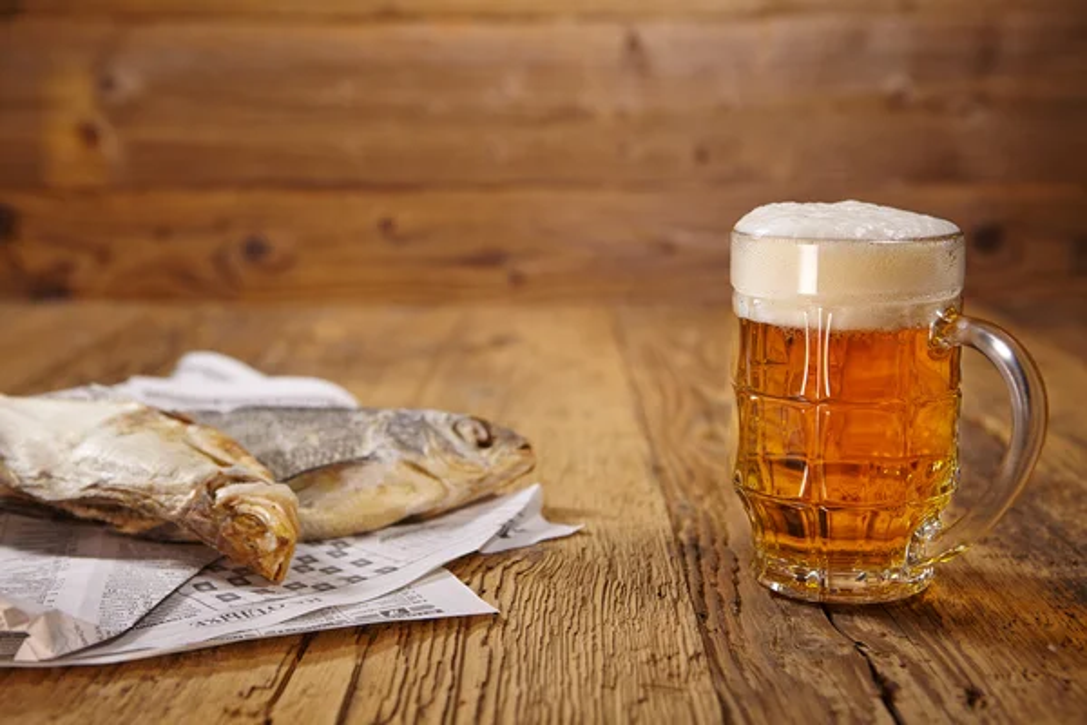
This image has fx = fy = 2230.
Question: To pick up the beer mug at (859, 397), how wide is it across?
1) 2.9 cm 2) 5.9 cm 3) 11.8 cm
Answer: 3)

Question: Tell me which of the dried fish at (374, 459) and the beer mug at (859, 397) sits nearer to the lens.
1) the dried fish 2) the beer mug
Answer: 2)

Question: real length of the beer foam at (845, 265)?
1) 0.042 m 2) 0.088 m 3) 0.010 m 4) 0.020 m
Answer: 2)

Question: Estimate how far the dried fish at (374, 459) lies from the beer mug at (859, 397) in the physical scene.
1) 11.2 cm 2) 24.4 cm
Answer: 2)

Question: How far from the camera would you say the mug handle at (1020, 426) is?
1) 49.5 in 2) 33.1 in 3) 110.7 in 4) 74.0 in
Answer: 2)

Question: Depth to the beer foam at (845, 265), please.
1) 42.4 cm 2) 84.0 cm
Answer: 2)

